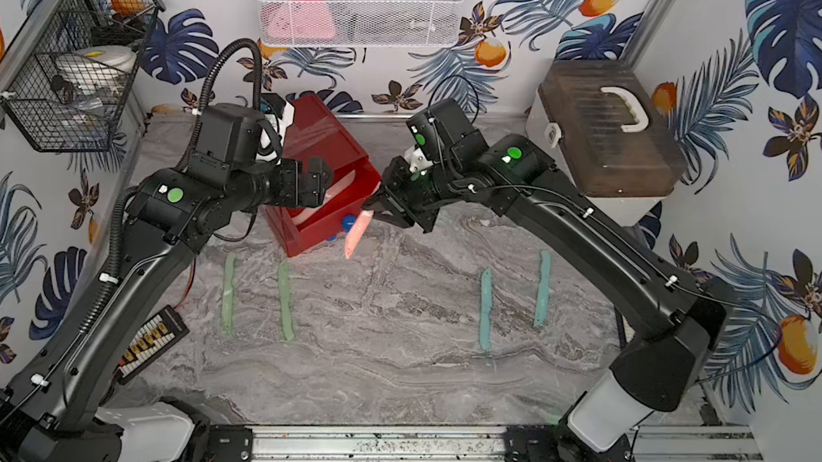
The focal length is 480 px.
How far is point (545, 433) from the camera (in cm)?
77.4
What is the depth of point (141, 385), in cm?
83.3
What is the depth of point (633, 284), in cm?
44.9
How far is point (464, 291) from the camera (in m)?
0.943
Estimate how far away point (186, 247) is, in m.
0.467
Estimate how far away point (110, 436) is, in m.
0.454
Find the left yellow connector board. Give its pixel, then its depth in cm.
(178, 328), 87.6 cm
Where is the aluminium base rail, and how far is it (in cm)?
(284, 457), 77.2 cm
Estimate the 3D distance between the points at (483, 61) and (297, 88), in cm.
46.3
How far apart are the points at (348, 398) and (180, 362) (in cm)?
30.6
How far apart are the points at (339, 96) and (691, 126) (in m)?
0.760
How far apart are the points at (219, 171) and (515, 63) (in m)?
0.881
